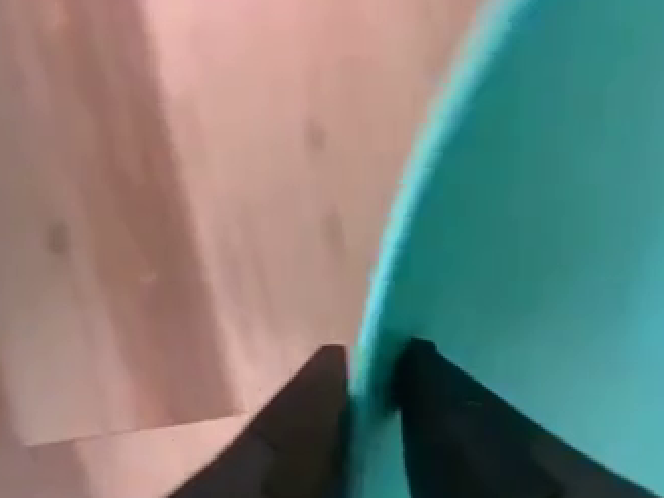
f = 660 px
Question: nearer the camera? pixel (185, 367) or pixel (588, 77)
Answer: pixel (588, 77)

Question: How much distance separates the camera from pixel (586, 51)? No need to be exact.
Answer: 10 centimetres

Question: Is pixel (616, 438) less than 20 centimetres away from where the picture was taken? True or false?
Answer: true

